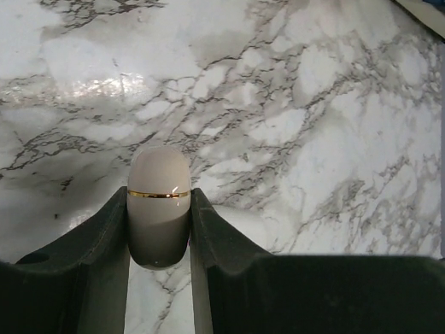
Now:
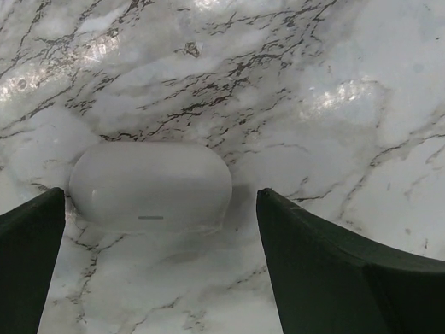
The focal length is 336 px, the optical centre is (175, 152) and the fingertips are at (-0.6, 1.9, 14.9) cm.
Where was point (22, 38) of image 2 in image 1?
[173, 129]
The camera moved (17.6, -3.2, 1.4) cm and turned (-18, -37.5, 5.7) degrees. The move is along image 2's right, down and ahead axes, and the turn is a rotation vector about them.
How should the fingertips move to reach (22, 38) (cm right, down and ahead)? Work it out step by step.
Same point in image 1: (173, 129)
Lens distortion: small
Without the rotation = (173, 129) rotated by (18, 37.5, -5.7) degrees = (434, -23)
Parallax in x = 434 − 22 = 412 px
Pixels from centre = 434 − 175 = 259 px
Depth = (focal length × move right − pixels from centre × move ahead) ÷ parallax = (336 × 17.6 − 259 × 1.4) ÷ 412 = (5913.6 − 362.6) ÷ 412 = 5551 ÷ 412 = 13.5 cm
Right of the camera = (x − centre x) × depth ÷ focal length = (22 − 175) × 13.5 ÷ 336 = -6.1 cm
Down from the camera = (y − centre y) × depth ÷ focal length = (38 − 152) × 13.5 ÷ 336 = -4.6 cm
Offset = (right, down, depth) − fingertips = (-6.1, -4.6, 13.5) − (-0.6, 1.9, 14.9) = (-5.5, -6.5, -1.4) cm
Between the fingers? no
